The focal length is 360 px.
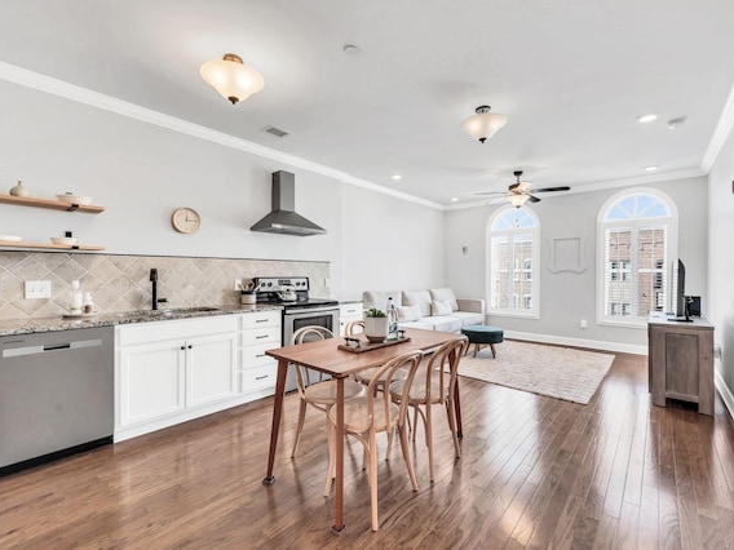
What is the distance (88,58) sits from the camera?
2.54 meters

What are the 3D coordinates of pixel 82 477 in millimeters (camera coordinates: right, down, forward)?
(-1844, 1309, 2342)

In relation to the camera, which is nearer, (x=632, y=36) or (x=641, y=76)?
(x=632, y=36)

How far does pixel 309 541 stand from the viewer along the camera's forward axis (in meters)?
1.78

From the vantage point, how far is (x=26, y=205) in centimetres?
275

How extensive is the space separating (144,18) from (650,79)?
11.7ft

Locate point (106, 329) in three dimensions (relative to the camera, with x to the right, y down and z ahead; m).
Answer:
(-1.93, 0.41, 2.69)

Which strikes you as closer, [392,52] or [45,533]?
[45,533]

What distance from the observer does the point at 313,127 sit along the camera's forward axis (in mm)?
3705

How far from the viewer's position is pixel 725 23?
85.4 inches

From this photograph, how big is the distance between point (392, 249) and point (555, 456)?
4.59m

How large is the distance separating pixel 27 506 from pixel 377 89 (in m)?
3.58

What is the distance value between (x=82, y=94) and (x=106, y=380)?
2.33m

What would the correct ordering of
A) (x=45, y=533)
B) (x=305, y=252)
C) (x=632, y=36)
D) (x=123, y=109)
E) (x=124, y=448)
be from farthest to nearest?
(x=305, y=252), (x=123, y=109), (x=124, y=448), (x=632, y=36), (x=45, y=533)

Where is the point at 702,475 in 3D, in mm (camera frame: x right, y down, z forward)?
(2178, 1305, 2350)

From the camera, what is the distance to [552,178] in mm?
5762

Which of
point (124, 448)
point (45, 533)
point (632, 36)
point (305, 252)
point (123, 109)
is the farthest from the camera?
point (305, 252)

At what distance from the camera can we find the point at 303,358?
216 centimetres

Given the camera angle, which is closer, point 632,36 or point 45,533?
point 45,533

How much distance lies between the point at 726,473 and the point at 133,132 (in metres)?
5.29

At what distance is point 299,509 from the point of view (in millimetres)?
2029

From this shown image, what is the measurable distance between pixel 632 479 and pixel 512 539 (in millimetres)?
1105

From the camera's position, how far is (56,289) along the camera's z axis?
2.89m
